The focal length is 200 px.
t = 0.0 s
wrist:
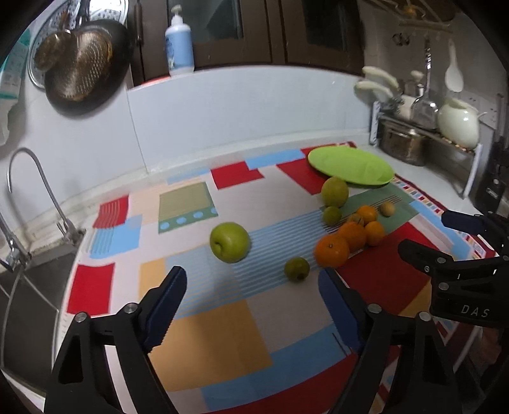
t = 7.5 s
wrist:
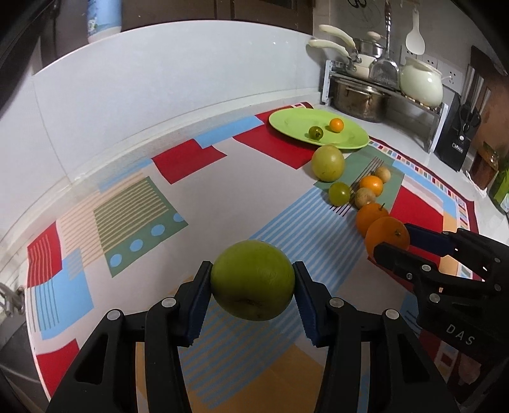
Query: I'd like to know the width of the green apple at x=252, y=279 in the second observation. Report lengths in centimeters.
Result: approximately 4.5 centimetres
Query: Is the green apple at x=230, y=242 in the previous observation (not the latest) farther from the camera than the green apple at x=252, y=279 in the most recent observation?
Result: yes
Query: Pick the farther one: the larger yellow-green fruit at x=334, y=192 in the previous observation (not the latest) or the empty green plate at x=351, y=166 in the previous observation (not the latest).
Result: the empty green plate
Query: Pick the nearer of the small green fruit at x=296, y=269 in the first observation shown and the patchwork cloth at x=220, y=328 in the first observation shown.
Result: the patchwork cloth
